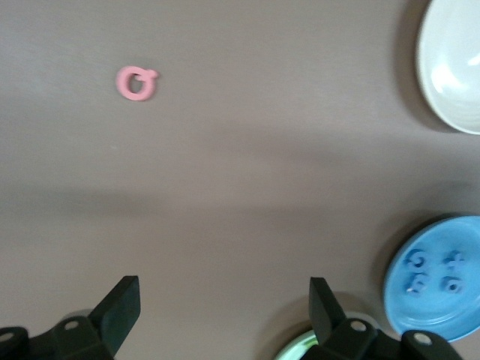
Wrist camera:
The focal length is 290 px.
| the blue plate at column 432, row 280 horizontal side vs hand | Right. |
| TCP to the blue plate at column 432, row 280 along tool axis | 24.0 cm. |
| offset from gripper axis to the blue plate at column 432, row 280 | 28.1 cm to the right, 9.9 cm down. |
